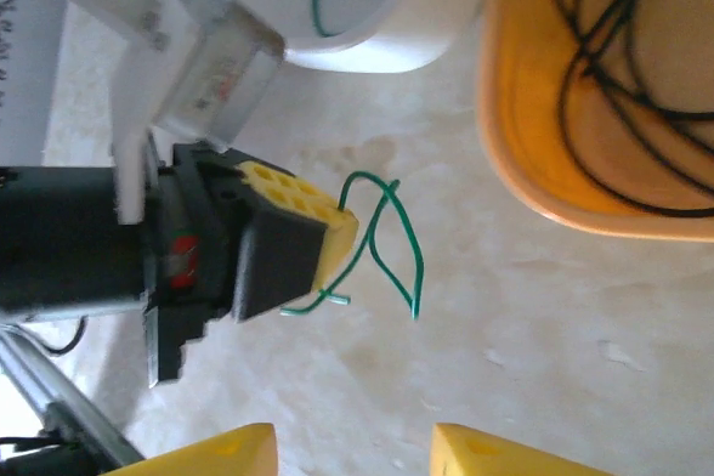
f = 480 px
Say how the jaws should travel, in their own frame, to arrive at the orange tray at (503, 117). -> Right 51 millimeters, then up 48 millimeters, then forward 99 millimeters
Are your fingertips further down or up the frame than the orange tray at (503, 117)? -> Down
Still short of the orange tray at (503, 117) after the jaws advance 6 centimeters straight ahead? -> Yep
